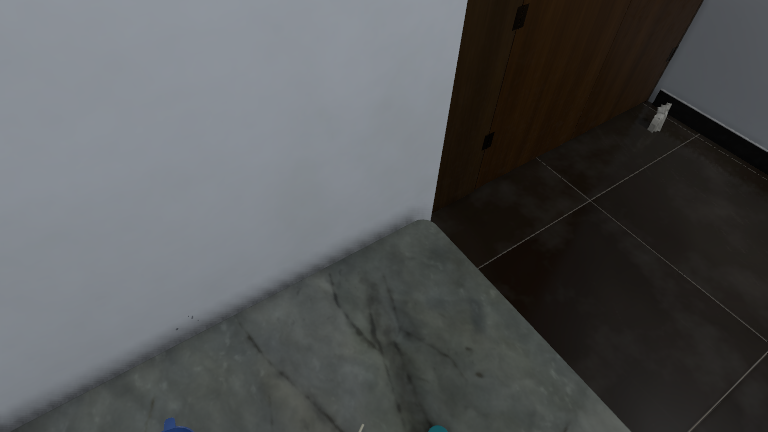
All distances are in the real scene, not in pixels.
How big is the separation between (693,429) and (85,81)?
1.760m

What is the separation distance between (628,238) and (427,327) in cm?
144.7

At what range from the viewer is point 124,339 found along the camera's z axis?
2.308 feet

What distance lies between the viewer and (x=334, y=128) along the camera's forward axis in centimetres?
66.4

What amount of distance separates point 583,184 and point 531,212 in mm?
319

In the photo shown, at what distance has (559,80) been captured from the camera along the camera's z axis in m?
1.836

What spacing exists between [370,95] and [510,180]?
1.552 metres

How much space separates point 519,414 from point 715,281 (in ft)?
4.957

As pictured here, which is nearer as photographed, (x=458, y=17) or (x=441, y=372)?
(x=458, y=17)

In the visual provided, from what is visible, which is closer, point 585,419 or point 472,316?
point 585,419

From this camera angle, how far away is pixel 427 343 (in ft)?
2.545

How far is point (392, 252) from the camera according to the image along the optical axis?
892 mm

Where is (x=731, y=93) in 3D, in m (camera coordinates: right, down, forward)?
(1.607, -0.566, 2.167)

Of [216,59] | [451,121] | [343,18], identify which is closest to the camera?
[216,59]

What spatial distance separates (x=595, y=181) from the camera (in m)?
2.111

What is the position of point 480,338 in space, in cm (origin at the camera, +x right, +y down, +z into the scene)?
(16.2, 20.5, 78.4)

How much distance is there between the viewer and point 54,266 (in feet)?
1.803

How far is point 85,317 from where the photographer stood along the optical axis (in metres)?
0.630

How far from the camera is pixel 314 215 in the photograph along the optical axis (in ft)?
2.524

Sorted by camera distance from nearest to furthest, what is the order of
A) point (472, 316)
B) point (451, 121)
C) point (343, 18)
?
point (343, 18), point (472, 316), point (451, 121)

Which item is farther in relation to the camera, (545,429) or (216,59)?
(545,429)

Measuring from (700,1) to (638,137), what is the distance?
63.1 centimetres

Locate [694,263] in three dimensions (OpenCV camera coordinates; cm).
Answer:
(121.6, 18.6, 183.6)
